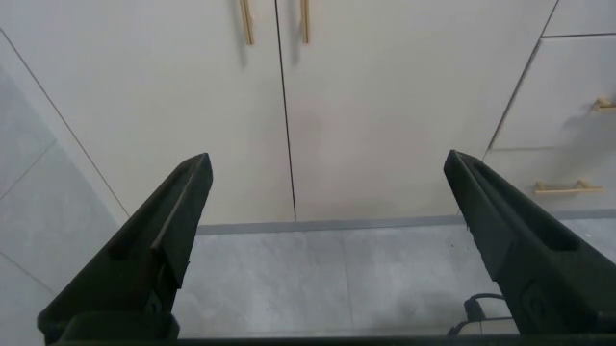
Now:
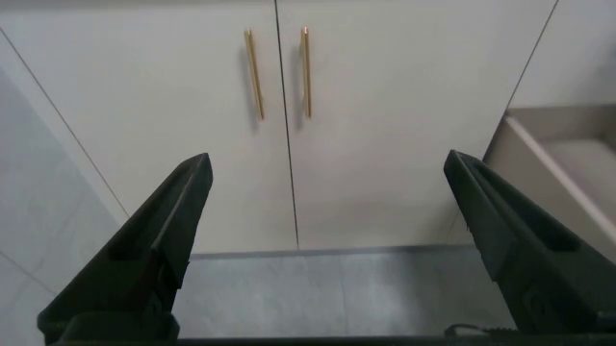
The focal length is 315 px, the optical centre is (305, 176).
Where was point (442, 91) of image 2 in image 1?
[463, 14]
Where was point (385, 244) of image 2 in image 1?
[391, 217]
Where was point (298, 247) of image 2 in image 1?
[296, 219]
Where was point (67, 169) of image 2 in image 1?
[25, 112]
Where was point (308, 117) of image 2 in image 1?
[305, 45]
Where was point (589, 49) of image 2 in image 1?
out of view
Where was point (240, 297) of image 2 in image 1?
[231, 274]
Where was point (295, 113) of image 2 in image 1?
[290, 42]
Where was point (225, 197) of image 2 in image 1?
[212, 153]
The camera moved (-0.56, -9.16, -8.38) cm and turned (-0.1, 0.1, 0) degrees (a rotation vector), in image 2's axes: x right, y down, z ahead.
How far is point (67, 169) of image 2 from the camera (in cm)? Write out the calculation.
Same point in image 1: (25, 112)
Lens distortion: small
Corrected for the turn = (25, 112) rotated by (0.1, -0.1, 0) degrees = (24, 111)
Shift in y = 111 − 169 = -58 px
Pixels from centre = 111 − 176 = -65 px
Depth = (focal length × move down − pixels from centre × move ahead) ÷ shift = (315 × (-9.16) − (-65) × (-8.38)) ÷ (-58) = (-2885.4 − 544.7) ÷ (-58) = -3430.1 ÷ (-58) = 59.1 cm
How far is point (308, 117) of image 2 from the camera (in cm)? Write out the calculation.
Same point in image 1: (305, 45)
Lens distortion: small
Corrected for the turn = (305, 45) rotated by (0.1, -0.1, 0) degrees = (304, 44)
Shift in y = 44 − 117 = -73 px
Pixels from centre = 44 − 176 = -132 px
Depth = (focal length × move down − pixels from centre × move ahead) ÷ shift = (315 × (-9.16) − (-132) × (-8.38)) ÷ (-73) = (-2885.4 − 1106.16) ÷ (-73) = -3991.56 ÷ (-73) = 54.7 cm
